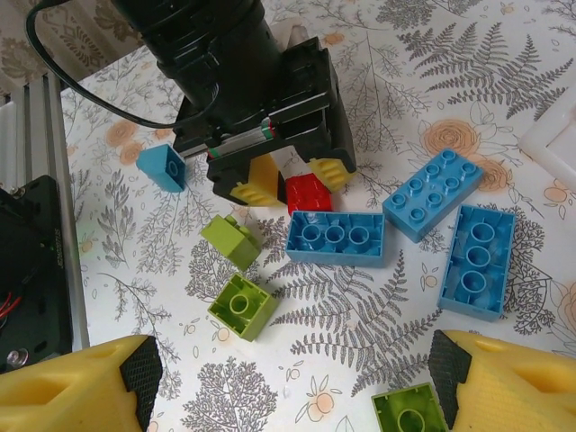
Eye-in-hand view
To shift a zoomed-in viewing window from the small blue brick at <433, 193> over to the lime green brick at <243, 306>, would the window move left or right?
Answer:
Left.
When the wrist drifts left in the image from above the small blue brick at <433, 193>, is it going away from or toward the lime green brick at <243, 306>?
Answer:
Toward.
